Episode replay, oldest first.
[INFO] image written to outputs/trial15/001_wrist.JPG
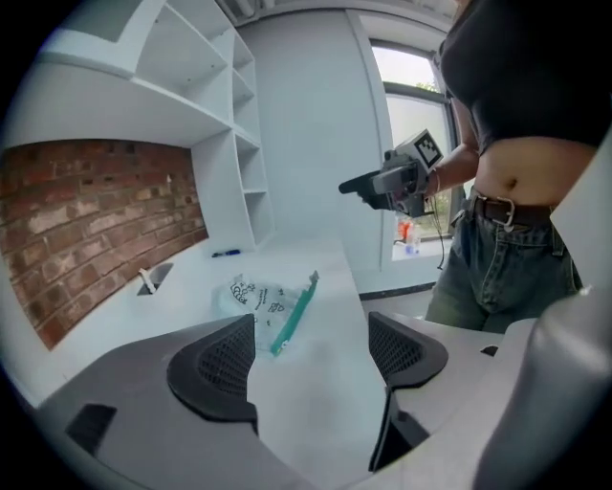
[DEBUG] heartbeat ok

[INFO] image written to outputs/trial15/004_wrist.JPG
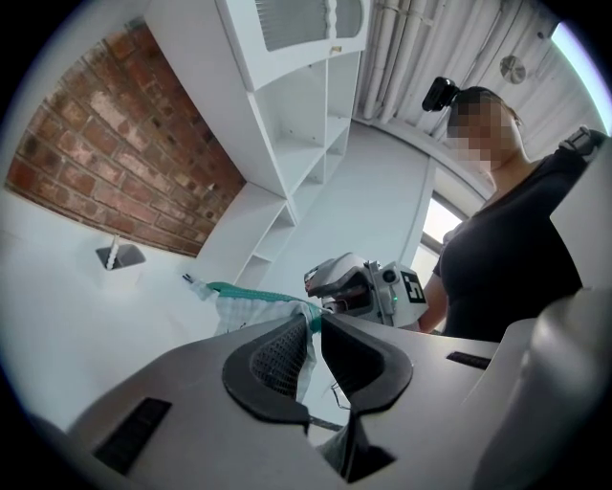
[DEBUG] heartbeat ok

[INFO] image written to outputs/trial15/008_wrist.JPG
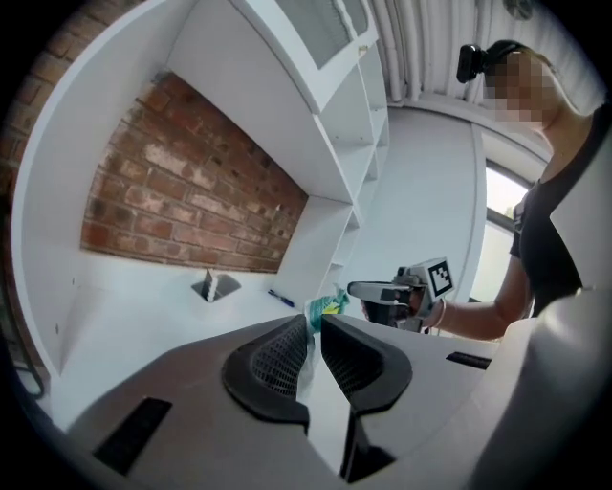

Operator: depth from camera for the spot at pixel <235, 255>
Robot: 56.1 centimetres.
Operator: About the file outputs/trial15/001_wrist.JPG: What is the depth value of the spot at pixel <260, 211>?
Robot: 81.4 centimetres.
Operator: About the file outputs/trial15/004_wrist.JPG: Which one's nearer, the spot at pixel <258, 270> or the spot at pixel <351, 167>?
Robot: The spot at pixel <258, 270>.
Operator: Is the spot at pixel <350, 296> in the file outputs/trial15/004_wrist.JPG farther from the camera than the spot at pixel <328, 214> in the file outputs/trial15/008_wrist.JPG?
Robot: Nope.
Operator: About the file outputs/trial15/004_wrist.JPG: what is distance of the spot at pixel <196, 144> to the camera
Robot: 37.3 centimetres.
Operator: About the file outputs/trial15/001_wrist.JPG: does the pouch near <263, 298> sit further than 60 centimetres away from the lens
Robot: Nope.
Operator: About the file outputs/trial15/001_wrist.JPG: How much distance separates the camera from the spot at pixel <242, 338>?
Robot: 7.0 centimetres.
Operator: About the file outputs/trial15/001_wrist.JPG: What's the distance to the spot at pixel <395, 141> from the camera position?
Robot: 101.2 centimetres.
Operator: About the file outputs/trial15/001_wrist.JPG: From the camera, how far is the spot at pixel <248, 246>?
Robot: 60.0 centimetres.
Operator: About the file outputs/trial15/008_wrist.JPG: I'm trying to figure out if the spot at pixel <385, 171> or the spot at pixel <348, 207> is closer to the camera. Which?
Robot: The spot at pixel <348, 207>.
